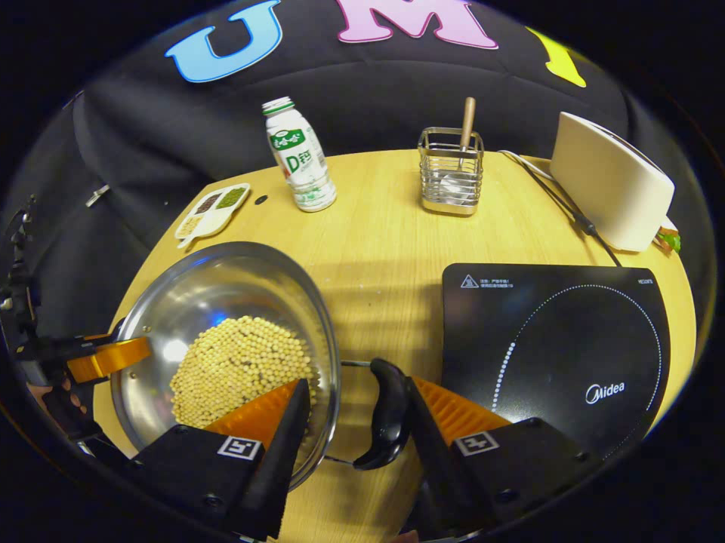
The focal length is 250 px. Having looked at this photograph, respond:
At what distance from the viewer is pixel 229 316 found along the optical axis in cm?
23.1

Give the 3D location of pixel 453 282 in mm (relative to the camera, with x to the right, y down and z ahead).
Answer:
(75, 10, 191)

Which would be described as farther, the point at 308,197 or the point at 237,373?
the point at 308,197

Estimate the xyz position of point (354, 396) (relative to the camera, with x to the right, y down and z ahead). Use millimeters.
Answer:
(-6, 118, 179)

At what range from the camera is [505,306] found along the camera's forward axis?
16.4 centimetres

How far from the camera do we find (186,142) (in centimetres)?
43.4

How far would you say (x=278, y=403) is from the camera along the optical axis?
0.340 feet

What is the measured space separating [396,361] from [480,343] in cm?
7.5

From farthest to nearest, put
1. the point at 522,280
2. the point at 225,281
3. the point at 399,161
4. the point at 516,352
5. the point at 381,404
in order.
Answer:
1. the point at 399,161
2. the point at 225,281
3. the point at 522,280
4. the point at 516,352
5. the point at 381,404

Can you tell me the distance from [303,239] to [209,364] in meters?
0.214

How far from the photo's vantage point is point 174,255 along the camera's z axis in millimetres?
359

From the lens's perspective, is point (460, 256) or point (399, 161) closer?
point (460, 256)

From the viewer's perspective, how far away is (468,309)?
172 mm

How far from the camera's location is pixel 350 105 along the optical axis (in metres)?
0.469

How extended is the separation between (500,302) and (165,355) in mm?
342

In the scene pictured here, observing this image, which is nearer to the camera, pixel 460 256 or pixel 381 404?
pixel 381 404

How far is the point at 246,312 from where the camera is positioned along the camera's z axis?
0.751ft

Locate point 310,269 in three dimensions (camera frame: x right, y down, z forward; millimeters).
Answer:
(-61, -3, 279)

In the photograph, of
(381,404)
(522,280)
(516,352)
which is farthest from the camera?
(522,280)

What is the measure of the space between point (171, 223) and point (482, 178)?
0.885 metres

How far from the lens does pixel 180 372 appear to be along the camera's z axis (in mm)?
190

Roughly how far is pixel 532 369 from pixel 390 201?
0.299 meters

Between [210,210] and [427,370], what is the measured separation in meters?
0.478
